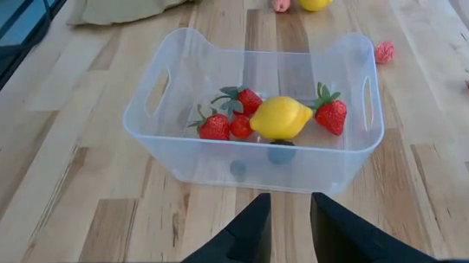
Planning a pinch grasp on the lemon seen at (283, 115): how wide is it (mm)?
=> 46 millimeters
